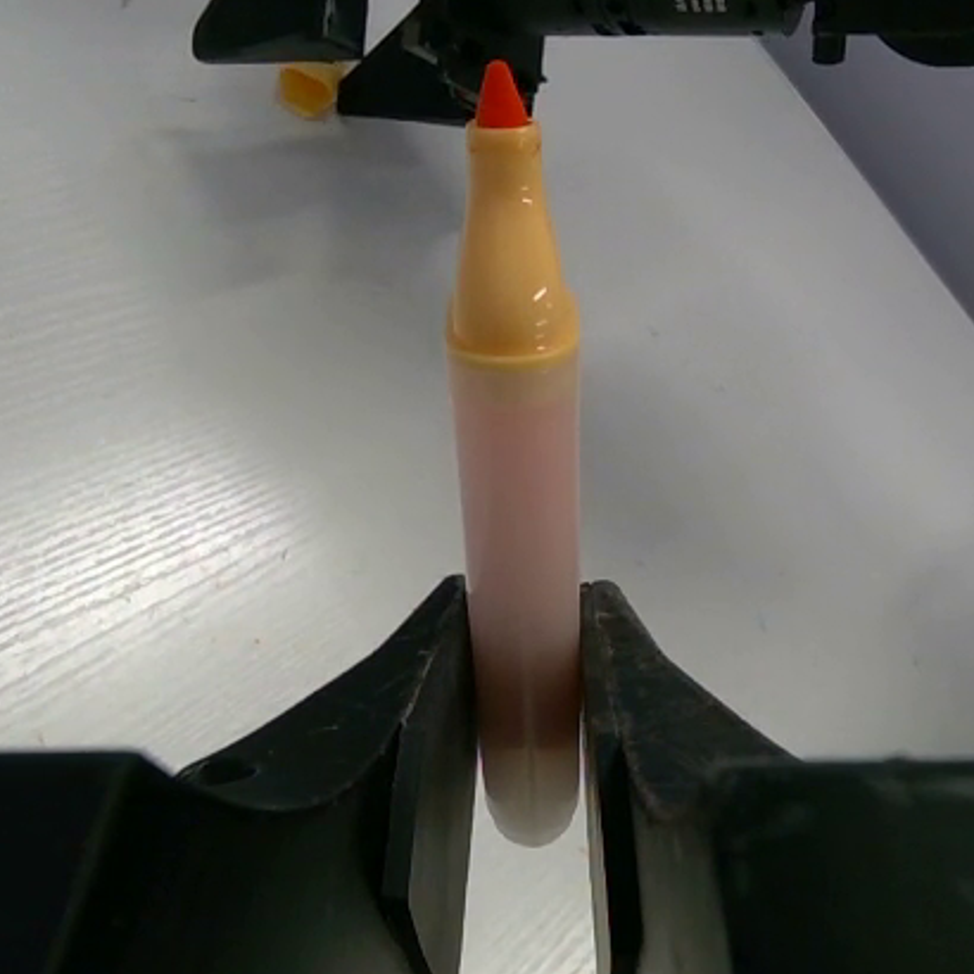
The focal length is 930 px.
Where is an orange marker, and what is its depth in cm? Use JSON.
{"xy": [509, 333], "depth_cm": 9.6}
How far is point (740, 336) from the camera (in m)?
0.50
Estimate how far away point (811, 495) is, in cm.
47.2
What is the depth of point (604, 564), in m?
0.38
